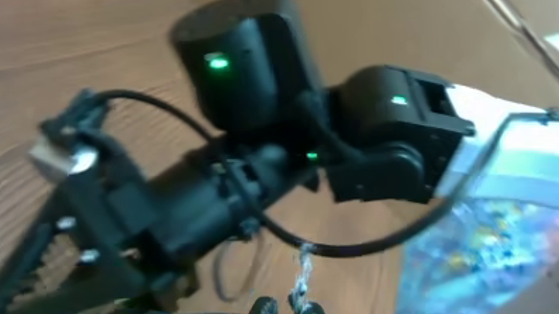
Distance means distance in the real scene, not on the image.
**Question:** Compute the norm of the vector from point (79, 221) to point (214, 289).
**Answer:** 34 centimetres.

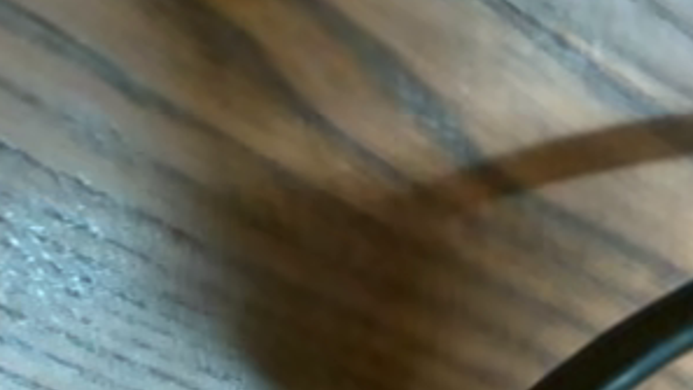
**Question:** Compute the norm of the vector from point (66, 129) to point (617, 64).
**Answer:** 5 centimetres.

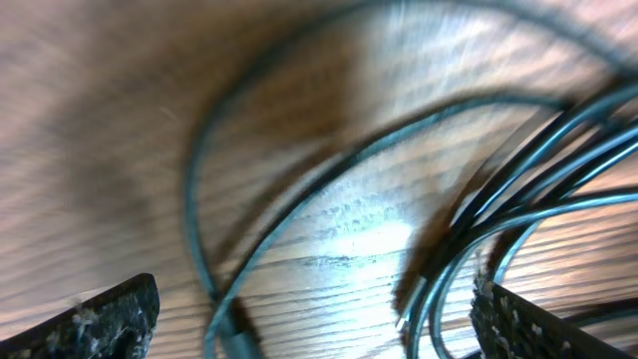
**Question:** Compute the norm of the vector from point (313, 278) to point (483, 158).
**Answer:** 7 centimetres.

